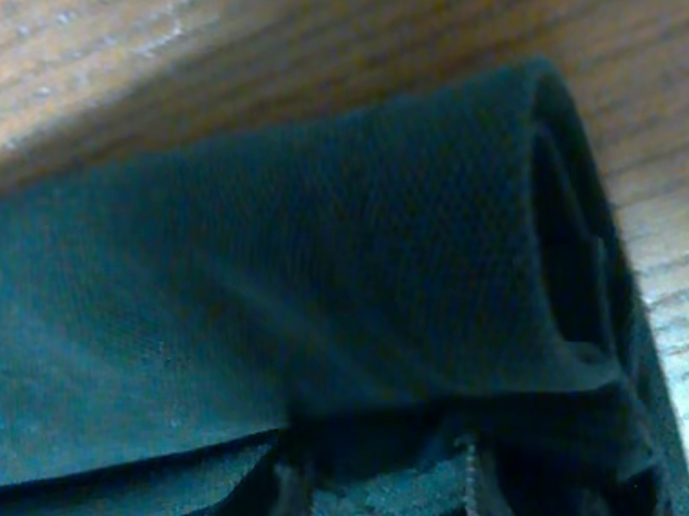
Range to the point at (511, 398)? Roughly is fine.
0.08m
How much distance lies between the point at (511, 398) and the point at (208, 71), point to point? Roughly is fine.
0.06m
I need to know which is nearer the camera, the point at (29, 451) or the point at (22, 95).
the point at (22, 95)
